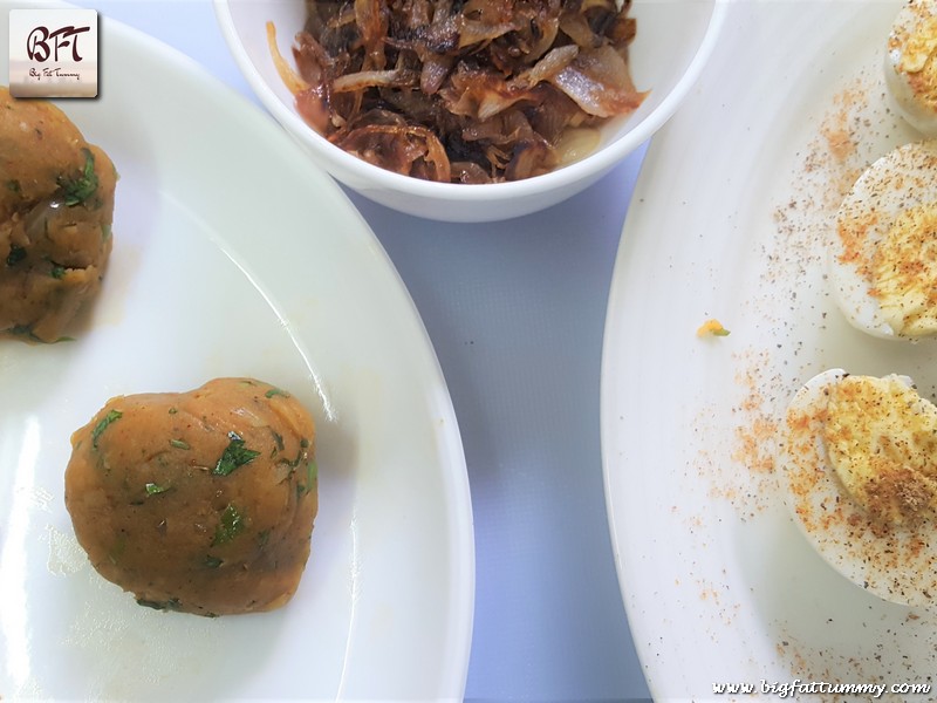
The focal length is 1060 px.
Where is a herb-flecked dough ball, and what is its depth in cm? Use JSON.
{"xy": [197, 496], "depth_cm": 21.4}
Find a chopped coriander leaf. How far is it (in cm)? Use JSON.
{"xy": [80, 183], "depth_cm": 22.9}
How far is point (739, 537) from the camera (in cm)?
23.3
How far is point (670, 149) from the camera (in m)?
0.231
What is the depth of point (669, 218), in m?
0.231
